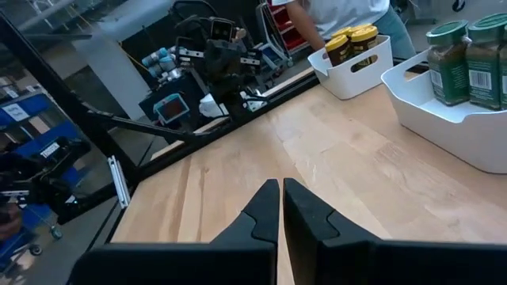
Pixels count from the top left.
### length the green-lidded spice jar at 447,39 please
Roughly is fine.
11 centimeters

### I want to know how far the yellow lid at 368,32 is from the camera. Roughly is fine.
50 centimeters

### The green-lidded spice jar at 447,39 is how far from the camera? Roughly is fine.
33 centimeters

